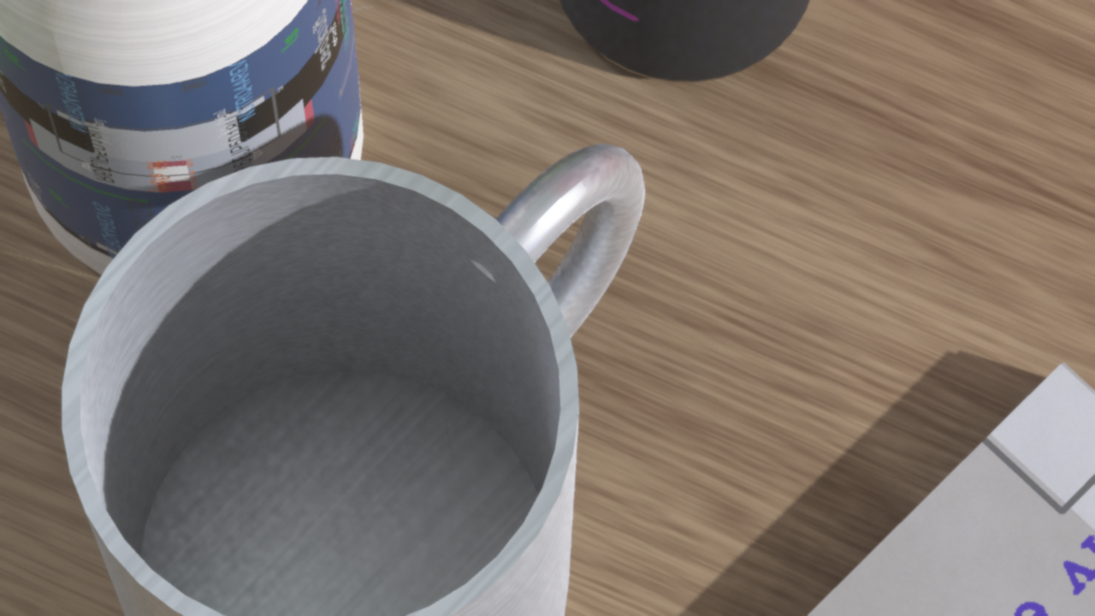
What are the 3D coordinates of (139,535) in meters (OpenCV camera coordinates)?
(-0.076, 0.043, 0.719)

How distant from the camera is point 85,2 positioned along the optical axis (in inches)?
24.41

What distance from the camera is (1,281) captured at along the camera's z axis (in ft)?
2.446

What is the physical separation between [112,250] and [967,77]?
0.567 ft

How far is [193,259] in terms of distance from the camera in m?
0.653

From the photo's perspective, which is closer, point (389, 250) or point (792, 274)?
point (389, 250)

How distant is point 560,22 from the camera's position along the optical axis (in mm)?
764

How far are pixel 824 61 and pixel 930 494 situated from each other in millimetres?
95

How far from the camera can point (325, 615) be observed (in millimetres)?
721

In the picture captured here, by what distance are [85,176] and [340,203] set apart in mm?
65

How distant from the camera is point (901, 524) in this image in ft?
2.358

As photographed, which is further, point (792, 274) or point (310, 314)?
point (792, 274)

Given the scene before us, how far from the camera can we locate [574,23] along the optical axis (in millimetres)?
757

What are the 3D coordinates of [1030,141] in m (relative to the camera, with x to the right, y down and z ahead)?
(0.095, -0.033, 0.757)

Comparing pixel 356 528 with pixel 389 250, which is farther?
pixel 356 528

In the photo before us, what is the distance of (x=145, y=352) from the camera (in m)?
0.668

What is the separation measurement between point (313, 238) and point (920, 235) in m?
0.143

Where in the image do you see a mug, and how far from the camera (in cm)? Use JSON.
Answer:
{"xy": [343, 392], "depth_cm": 73.5}
